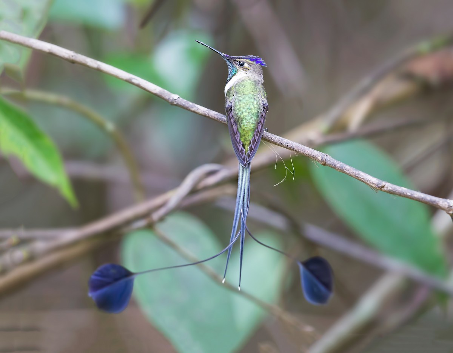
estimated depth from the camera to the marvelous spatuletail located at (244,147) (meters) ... 0.361
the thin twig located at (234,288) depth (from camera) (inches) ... 20.5
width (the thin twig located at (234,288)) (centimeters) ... 0.3
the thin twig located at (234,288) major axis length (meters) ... 0.135
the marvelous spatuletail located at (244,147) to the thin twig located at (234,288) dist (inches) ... 7.3
